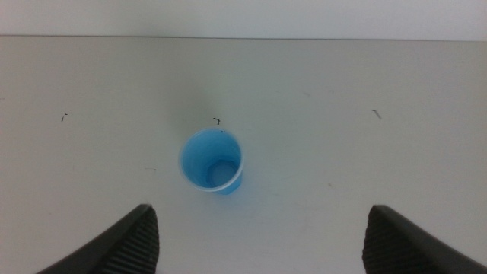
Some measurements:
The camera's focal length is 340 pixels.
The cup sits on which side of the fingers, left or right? Left
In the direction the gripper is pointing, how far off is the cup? 0.287 m
